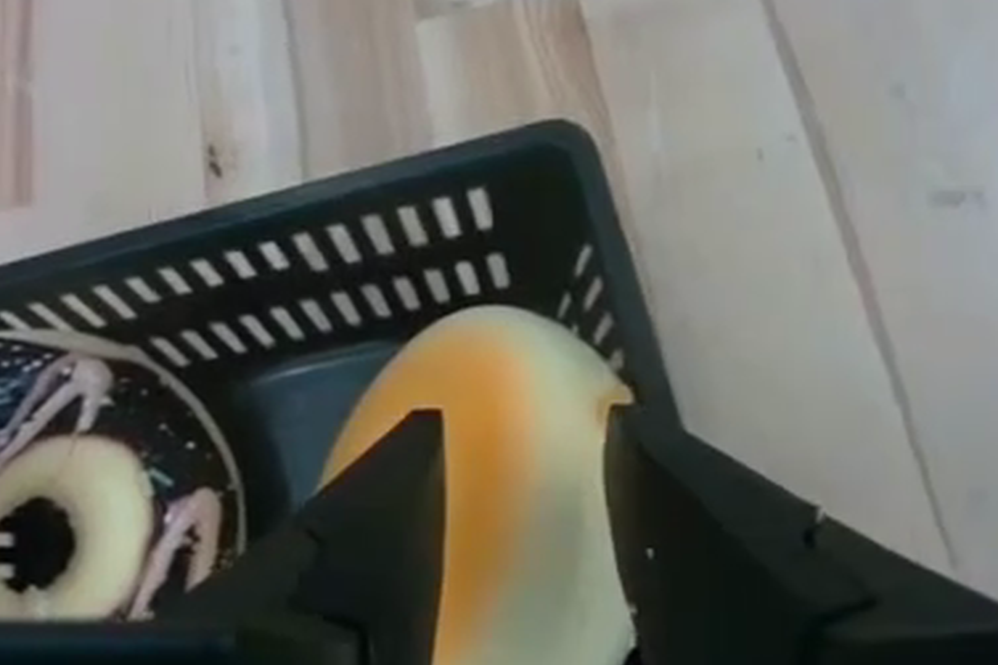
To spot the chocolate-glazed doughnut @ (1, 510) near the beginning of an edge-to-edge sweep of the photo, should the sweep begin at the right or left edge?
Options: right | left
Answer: left
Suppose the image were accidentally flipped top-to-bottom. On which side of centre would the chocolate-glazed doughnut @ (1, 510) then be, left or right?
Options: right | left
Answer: left
